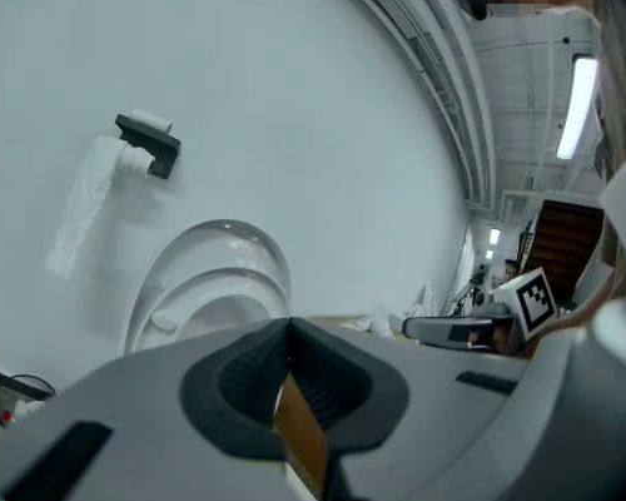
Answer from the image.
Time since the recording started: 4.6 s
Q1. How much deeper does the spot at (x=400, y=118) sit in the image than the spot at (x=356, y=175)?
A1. The distance from the camera to the spot at (x=400, y=118) minus the distance to the spot at (x=356, y=175) comes out to 17.4 cm.

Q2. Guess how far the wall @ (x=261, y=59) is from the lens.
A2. The depth of the wall @ (x=261, y=59) is 44.3 cm.

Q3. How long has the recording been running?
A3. The recording has been running for 4.6 seconds.

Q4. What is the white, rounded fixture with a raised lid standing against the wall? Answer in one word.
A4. Toilet

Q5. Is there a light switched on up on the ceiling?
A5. Yes, it's lit.

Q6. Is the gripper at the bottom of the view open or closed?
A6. The gripper looks closed, with its finger tips meeting.

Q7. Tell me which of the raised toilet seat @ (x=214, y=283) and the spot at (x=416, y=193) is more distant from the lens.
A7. Of the pair the raised toilet seat @ (x=214, y=283) and the spot at (x=416, y=193), the one farther out is the spot at (x=416, y=193).

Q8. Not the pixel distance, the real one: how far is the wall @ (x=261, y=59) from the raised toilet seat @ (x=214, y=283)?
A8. The vector from the wall @ (x=261, y=59) to the raised toilet seat @ (x=214, y=283) has a length of 73.3 cm.

